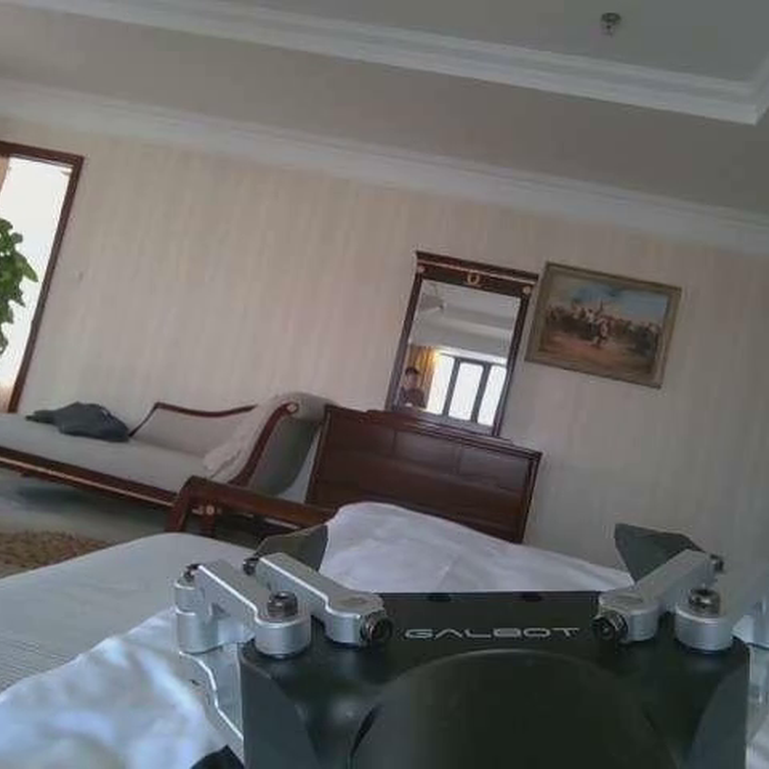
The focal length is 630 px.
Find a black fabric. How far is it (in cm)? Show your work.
Location: (88, 420)
Edge pixels: (33, 411), (125, 426)
Size in pixels = sqrt((125 - 33)^2 + (426 - 411)^2) = 93 px
Physical size: about 54.8 cm
Depth = focal length * physical size / size in pixels = 630 * 54.8 / 93 = 371.2 cm
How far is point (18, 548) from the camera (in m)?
2.57
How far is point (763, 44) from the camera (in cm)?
239.3
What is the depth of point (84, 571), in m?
1.26
